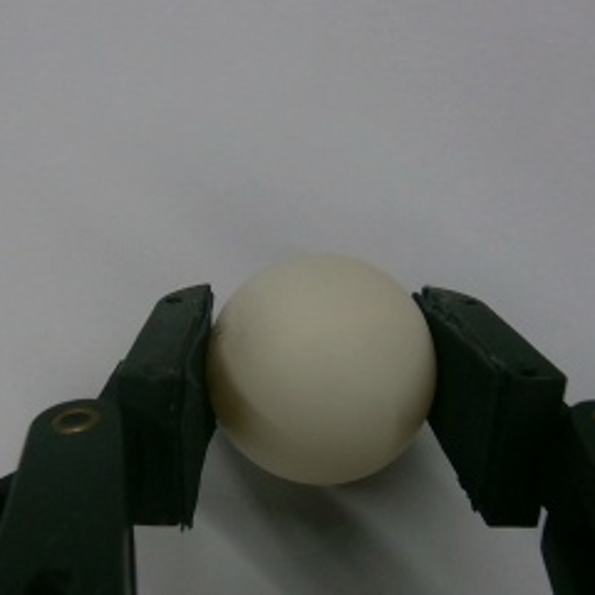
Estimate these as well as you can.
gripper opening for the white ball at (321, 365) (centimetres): 3.4
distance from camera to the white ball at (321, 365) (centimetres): 7.4
